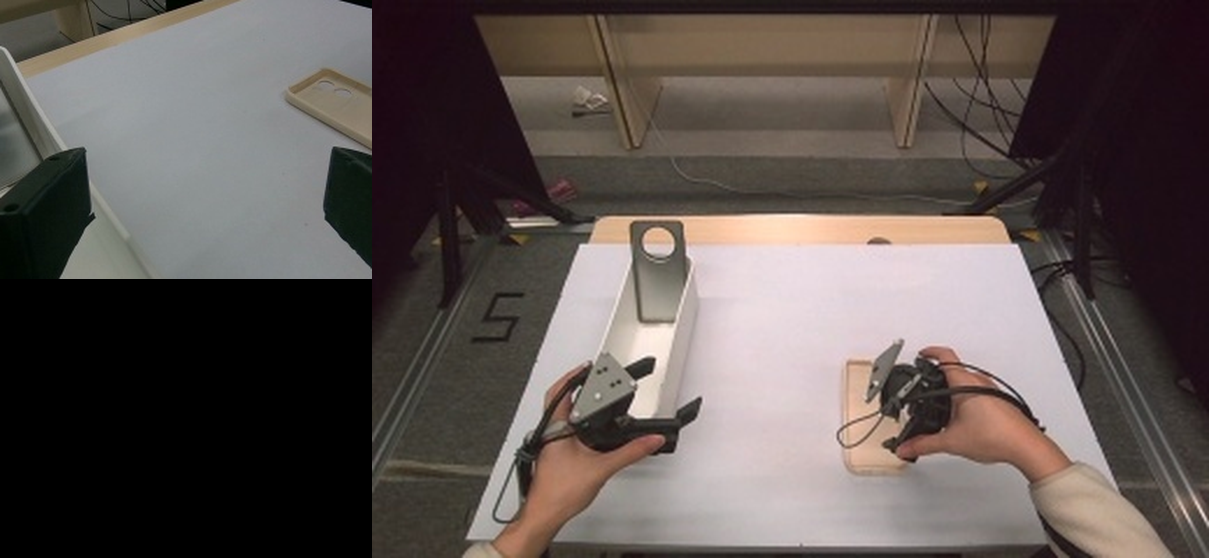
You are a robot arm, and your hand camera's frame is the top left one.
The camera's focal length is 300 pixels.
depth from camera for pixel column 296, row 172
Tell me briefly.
That's 26.6 cm.

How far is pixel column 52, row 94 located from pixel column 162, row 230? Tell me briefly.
Looks like 23.3 cm.

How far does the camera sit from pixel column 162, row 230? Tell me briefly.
The camera is 22.5 cm from pixel column 162, row 230.

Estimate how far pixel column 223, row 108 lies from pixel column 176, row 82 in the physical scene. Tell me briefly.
Estimated: 7.6 cm.

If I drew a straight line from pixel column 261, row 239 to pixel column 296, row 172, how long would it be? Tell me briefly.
Best guess: 7.7 cm.

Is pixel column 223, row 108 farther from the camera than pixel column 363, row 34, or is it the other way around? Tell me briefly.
pixel column 363, row 34

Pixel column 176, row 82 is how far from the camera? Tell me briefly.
Close to 37.7 cm.

